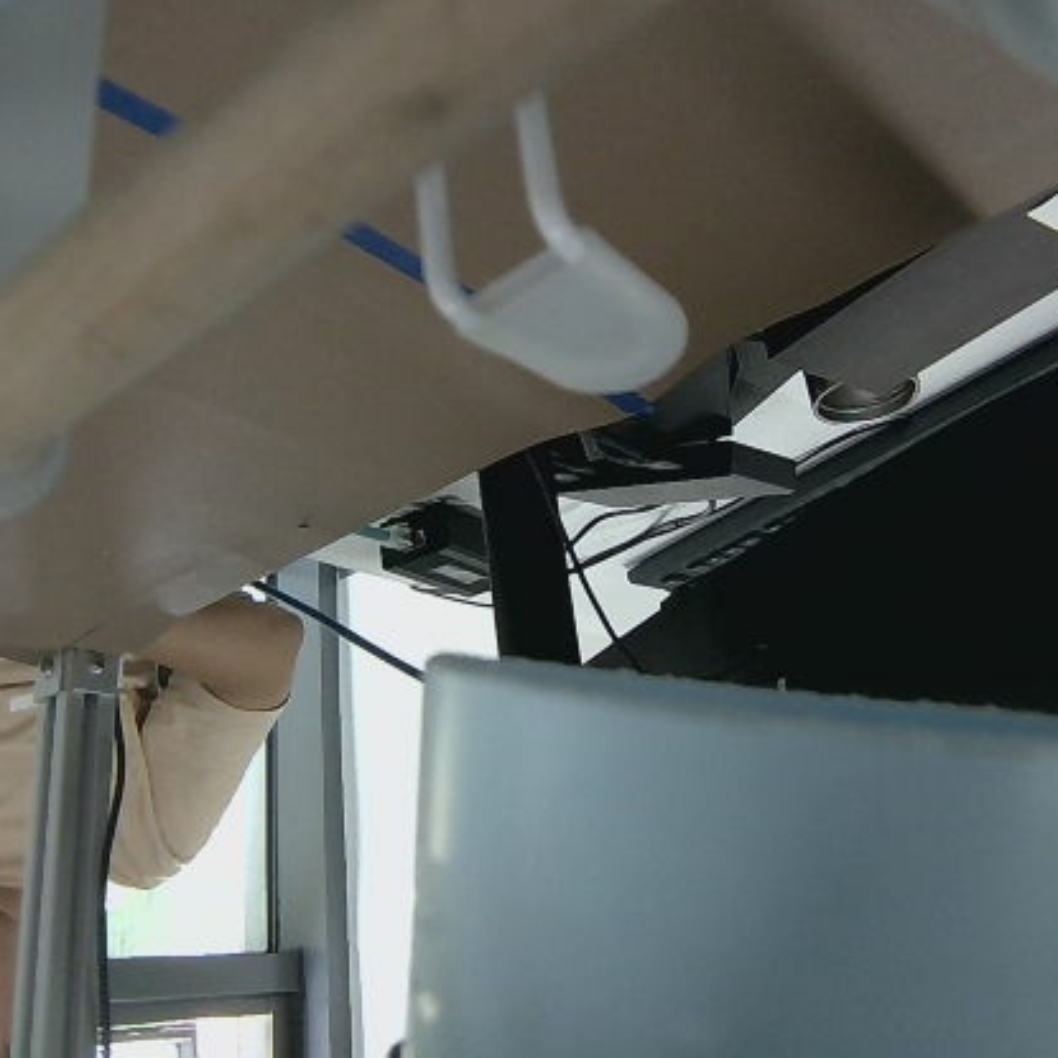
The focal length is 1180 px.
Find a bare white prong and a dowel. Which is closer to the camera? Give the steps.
Bare white prong: at (546, 304), depth ≈ 12.8 cm
Dowel: at (376, 118), depth ≈ 7.8 cm
Depths: 7.8 < 12.8
Closer: dowel
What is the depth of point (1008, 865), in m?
0.093
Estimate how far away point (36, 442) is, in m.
0.107
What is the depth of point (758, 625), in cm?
55.9
